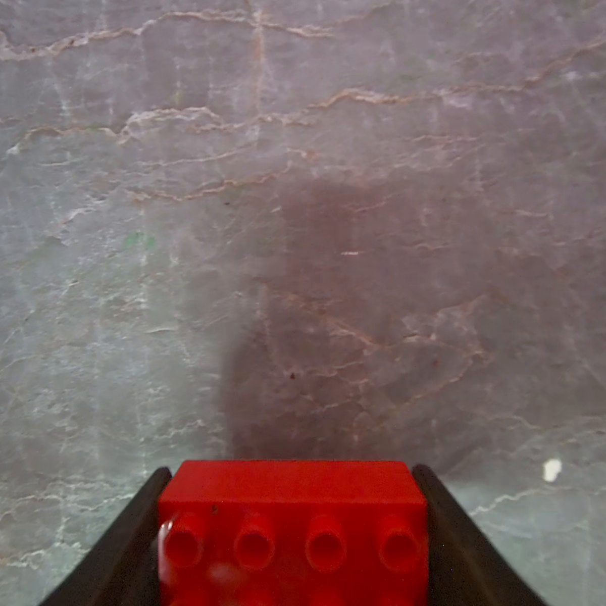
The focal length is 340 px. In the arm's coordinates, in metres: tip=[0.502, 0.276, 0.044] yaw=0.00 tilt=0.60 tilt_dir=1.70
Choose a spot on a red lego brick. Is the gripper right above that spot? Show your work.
Red lego brick: pixel (292, 503)
Where the gripper would land: (295, 490)
Offset right in the picture ≈ 0.001 m
Offset up in the picture ≈ 0.006 m (measured parallel to the ground, though from here the point appears below the landing spot)
Picture right, in the arm's axes = (cos(yaw), sin(yaw)) = (cos(0.00), sin(0.00)) = (1.000, 0.000)
Picture up, in the arm's axes = (-sin(yaw), cos(yaw)) = (0.000, 1.000)
Move = offset right · picture right + offset up · picture up = 0.001 · (1.000, 0.000) + 0.006 · (0.000, 1.000) = (0.001, 0.006) m
New position = tip + move = (0.502, 0.276) + (0.001, 0.006) = (0.503, 0.282) m
Distance to move = √(0.001² + 0.006²) = 0.006 m
Lined up (within 0.02 m)? 0.006 < 0.02, so yes
